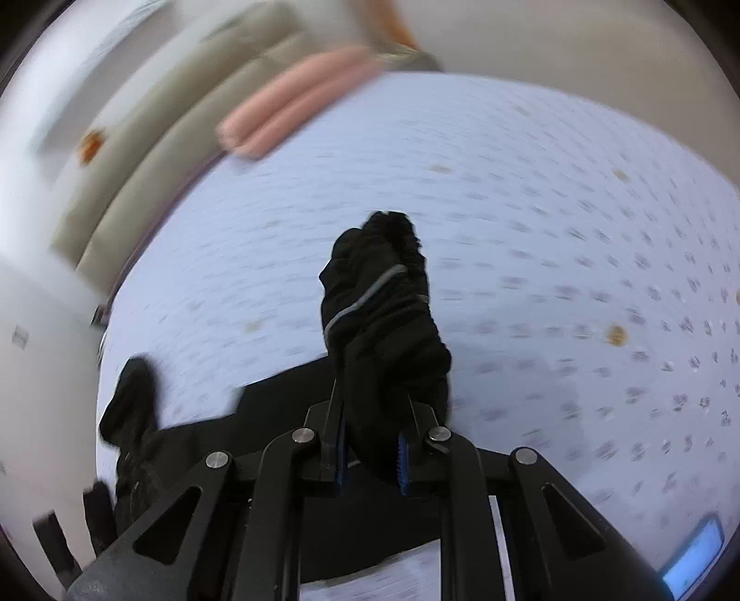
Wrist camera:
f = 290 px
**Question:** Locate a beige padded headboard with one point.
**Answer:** [184, 120]

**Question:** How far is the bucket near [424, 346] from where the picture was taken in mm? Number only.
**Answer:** not in frame

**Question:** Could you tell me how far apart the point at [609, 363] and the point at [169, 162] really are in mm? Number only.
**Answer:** 1708

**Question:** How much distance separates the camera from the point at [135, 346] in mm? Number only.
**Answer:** 637

